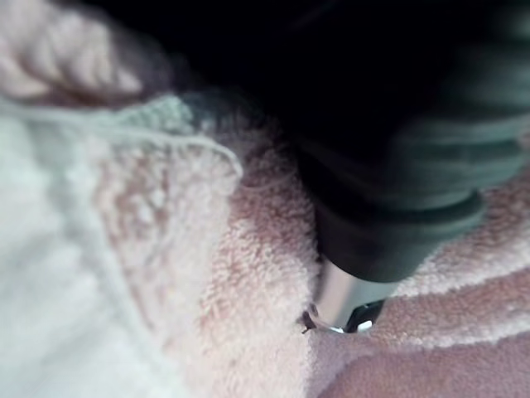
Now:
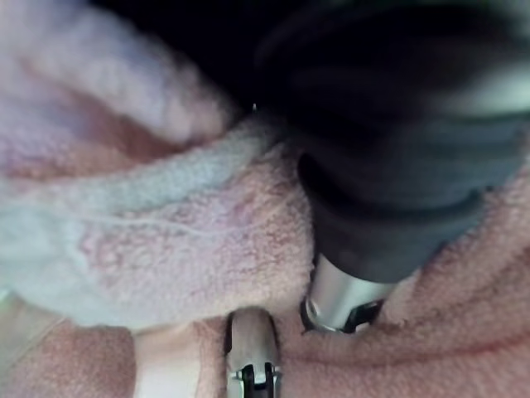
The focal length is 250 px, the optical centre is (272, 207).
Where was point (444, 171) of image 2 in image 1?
moved
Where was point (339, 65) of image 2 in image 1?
moved
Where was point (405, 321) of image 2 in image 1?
moved
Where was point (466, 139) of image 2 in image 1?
moved
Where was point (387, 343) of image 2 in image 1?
moved
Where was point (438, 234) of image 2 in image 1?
on the gripper
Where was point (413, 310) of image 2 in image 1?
moved
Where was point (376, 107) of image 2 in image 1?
moved
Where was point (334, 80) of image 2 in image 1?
moved
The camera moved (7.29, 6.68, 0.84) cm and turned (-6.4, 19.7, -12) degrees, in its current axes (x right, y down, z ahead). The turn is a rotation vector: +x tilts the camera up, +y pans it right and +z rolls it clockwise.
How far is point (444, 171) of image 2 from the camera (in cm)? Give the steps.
Same point in image 1: it moved, so can't triangulate
Estimated depth ≈ 6.8 cm
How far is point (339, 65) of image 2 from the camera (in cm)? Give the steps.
Same point in image 1: it moved, so can't triangulate
Estimated depth ≈ 6.8 cm
